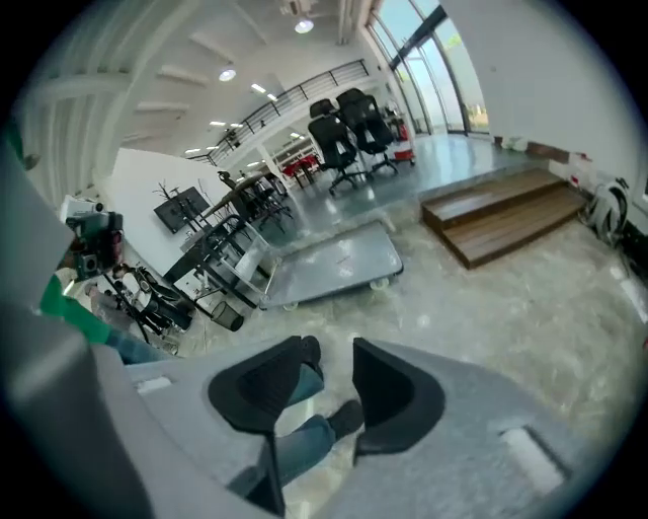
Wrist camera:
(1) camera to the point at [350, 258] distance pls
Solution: 1.1 m
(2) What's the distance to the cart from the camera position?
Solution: 1.1 m
